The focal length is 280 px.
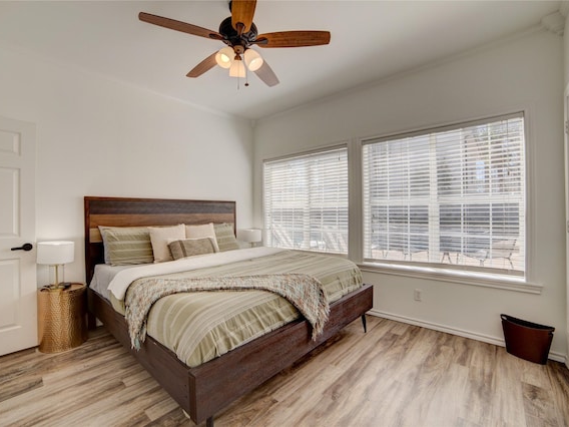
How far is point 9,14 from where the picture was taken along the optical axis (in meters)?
2.12

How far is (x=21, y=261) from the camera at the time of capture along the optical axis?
2483 millimetres

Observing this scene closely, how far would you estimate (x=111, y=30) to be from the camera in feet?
7.65

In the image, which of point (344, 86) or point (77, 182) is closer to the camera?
point (77, 182)

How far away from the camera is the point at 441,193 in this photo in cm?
303

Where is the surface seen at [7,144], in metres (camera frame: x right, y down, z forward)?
(-2.49, -0.62, 2.40)

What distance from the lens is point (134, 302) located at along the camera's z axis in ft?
6.54

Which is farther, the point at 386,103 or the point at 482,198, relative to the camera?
the point at 386,103

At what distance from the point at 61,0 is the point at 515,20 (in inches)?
142

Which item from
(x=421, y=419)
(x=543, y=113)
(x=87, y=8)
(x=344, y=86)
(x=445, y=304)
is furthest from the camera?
(x=344, y=86)

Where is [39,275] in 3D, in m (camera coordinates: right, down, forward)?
(-2.41, 0.61, 2.64)

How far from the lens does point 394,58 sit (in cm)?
291

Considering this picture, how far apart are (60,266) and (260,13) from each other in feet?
10.0

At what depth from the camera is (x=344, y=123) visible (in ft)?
12.2

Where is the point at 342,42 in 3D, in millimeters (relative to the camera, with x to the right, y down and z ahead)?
(530, -1592, 2604)

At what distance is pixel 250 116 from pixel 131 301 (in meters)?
3.49

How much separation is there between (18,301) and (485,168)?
460 centimetres

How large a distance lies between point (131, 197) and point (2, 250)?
4.08ft

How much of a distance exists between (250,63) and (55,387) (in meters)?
2.83

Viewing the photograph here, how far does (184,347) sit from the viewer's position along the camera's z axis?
4.87ft

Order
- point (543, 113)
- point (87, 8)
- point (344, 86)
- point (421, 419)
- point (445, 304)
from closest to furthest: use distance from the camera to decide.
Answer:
point (421, 419)
point (87, 8)
point (543, 113)
point (445, 304)
point (344, 86)

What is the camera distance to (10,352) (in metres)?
2.42

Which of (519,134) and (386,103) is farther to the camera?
(386,103)
